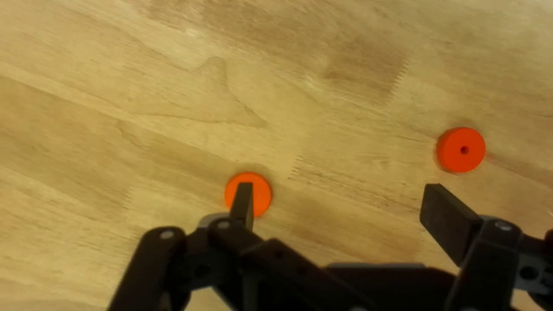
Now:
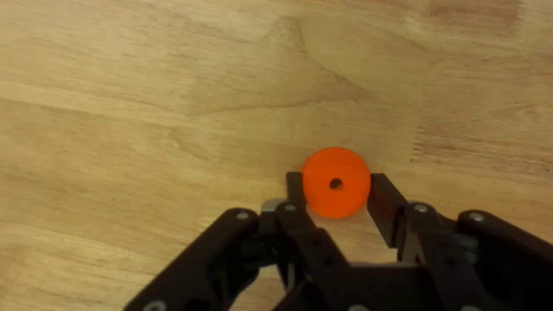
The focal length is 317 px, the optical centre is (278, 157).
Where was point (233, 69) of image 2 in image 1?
[170, 86]
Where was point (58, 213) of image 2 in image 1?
[27, 162]
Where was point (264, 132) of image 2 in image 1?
[185, 136]
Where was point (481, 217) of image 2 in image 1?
on the gripper
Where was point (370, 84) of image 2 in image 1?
[270, 118]
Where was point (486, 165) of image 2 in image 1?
[343, 192]
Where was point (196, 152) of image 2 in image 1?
[133, 140]
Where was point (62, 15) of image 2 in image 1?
[49, 21]
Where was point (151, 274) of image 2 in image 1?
[87, 217]
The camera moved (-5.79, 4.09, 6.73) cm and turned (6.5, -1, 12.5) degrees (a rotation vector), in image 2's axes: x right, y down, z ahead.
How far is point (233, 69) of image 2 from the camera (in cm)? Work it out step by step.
Same point in image 1: (170, 86)
Lens distortion: small
With the camera's turn undone = (170, 86) rotated by (-6.5, 1, -12.5) degrees = (169, 147)
Disparity in y = 147 − 69 = 78 px
Pixels from centre = 147 − 157 = -10 px
Depth = (focal length × move down − pixels from centre × move ahead) ÷ disparity = (317 × 4.09 − (-10) × 6.73) ÷ 78 = (1296.53 − (-67.3)) ÷ 78 = 1363.83 ÷ 78 = 17.5 cm
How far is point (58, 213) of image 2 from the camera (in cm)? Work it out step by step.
Same point in image 1: (27, 162)
Lens distortion: small
With the camera's turn undone = (27, 162) rotated by (-6.5, 1, -12.5) degrees = (42, 252)
Disparity in y = 252 − 213 = 39 px
Pixels from centre = 252 − 157 = 95 px
Depth = (focal length × move down − pixels from centre × move ahead) ÷ disparity = (317 × 4.09 − 95 × 6.73) ÷ 39 = (1296.53 − 639.35) ÷ 39 = 657.18 ÷ 39 = 16.9 cm
